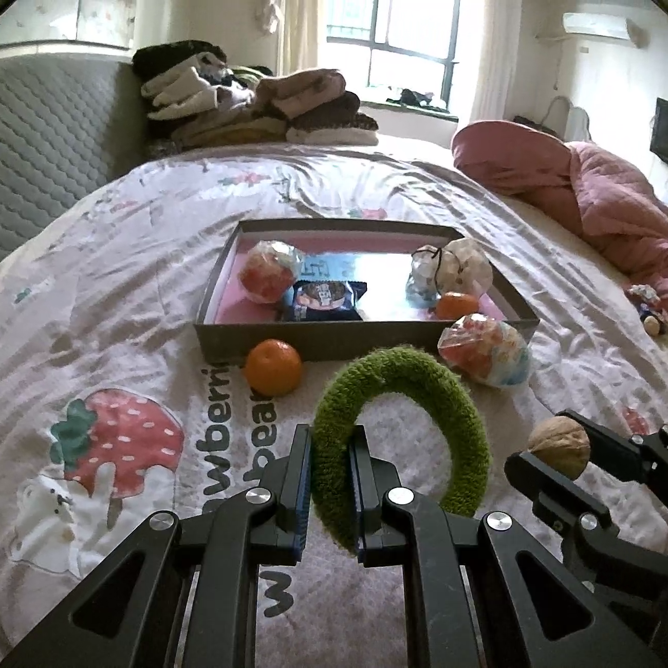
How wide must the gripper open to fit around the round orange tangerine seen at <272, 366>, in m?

~0.040 metres

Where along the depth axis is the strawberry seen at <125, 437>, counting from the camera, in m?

~0.175 metres

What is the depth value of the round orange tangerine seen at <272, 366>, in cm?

~21.0 centimetres

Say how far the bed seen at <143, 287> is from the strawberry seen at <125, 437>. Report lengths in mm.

~197 millimetres

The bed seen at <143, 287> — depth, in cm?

~30.4 centimetres

